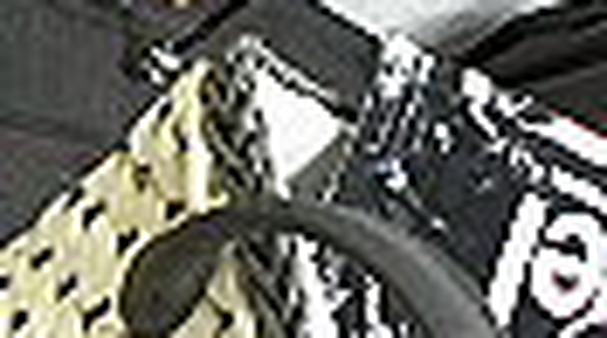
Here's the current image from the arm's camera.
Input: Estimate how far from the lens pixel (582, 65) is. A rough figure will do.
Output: 165 cm
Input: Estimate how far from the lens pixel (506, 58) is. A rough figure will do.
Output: 180 cm
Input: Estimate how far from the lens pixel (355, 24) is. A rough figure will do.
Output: 204 cm
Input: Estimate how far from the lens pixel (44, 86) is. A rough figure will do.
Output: 125 cm
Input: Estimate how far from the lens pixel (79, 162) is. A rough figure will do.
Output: 124 cm
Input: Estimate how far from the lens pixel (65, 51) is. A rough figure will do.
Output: 132 cm
